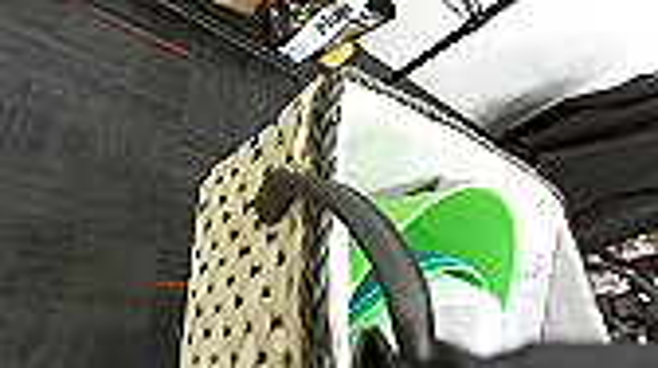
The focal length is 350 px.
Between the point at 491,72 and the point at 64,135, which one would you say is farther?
the point at 491,72

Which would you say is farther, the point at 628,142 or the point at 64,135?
the point at 628,142

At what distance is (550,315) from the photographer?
403mm

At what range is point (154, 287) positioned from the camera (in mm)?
731

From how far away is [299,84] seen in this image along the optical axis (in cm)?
123.4

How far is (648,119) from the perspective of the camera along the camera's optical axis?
1241 millimetres

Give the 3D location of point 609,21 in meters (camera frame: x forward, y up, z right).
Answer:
(1.292, 0.640, 1.056)

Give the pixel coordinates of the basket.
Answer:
[256,256]

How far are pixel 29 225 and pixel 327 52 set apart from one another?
0.75 meters

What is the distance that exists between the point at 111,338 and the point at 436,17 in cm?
140.0

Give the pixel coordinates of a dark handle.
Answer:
[362,236]

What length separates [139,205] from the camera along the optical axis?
76.5 cm

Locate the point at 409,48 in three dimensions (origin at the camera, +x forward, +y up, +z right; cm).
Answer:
(143.8, 59.5, 34.8)

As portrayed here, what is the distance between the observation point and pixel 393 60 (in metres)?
1.50

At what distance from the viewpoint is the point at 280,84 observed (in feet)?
3.83

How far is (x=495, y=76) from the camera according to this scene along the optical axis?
5.129ft

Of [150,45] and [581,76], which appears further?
[581,76]

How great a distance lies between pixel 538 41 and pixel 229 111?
4.082 feet

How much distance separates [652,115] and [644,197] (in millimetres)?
316
